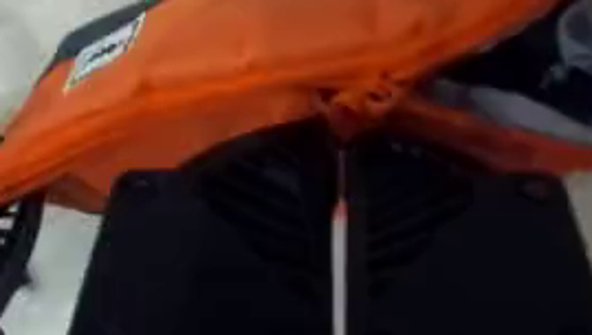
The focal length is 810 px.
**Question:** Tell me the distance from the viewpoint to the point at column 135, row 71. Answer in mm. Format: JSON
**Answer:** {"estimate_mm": 225}

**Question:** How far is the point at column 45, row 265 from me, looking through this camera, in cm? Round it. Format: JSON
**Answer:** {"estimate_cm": 40}

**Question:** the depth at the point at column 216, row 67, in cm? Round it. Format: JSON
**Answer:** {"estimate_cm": 21}

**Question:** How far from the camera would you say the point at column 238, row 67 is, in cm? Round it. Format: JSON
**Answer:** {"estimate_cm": 21}

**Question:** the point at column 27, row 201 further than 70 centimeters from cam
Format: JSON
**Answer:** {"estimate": false}

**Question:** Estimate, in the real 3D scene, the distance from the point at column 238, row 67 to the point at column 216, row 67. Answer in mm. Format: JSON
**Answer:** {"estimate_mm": 7}

